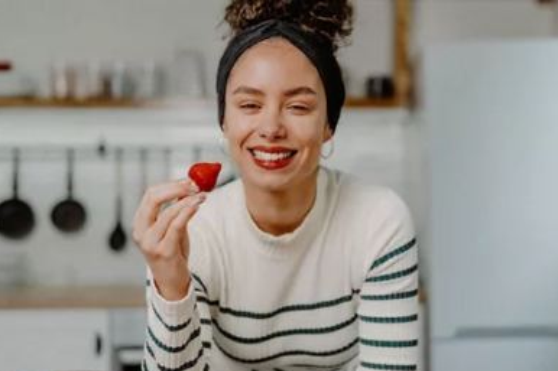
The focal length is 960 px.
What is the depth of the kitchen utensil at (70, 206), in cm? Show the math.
Endpoints: (66, 150), (83, 228)
Actual size ≈ 29.8 cm
Size in the image = sqrt((83 - 66)^2 + (228 - 150)^2) = 80 px
Distance from the camera = focal length * actual size / size in the image = 960 * 29.8 / 80 = 357.6 cm
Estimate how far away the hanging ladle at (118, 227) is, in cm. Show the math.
Endpoints: (117, 148), (117, 252)
Actual size ≈ 39.1 cm
Size in the image = 252 - 148 = 104 px
Distance from the camera = focal length * actual size / size in the image = 960 * 39.1 / 104 = 360.9 cm
